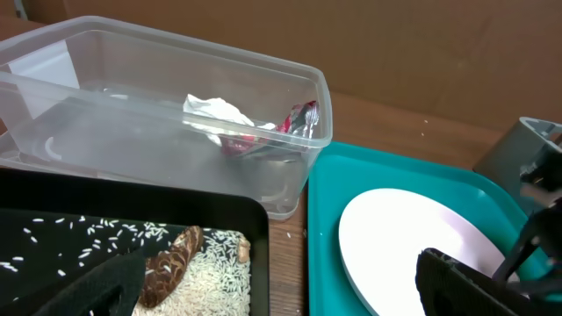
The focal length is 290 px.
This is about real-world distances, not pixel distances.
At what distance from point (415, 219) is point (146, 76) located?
400mm

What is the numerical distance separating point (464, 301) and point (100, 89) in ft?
1.522

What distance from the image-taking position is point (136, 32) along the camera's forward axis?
36.5 cm

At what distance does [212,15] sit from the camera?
545 mm

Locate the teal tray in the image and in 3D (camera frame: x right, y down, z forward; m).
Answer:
(351, 167), at (0.099, 0.012, 0.405)

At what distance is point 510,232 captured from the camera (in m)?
0.369

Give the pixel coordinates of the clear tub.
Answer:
(159, 132)

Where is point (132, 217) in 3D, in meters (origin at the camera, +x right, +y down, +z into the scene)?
(-0.138, 0.054, 0.261)

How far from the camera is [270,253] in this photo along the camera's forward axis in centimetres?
27.2

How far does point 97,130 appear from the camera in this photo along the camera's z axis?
0.257m

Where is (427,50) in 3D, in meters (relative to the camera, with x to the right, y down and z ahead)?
(0.280, -0.210, 0.547)

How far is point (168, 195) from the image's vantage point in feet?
0.824

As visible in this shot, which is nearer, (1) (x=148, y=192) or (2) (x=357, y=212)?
(1) (x=148, y=192)

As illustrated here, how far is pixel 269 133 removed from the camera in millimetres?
236

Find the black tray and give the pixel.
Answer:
[106, 229]

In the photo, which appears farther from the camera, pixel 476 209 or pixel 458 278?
pixel 476 209

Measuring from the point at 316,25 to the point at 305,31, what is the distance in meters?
0.023

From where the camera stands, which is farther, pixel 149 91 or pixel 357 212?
pixel 149 91

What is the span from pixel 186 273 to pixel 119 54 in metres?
0.312

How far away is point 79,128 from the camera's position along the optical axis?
25.8 cm
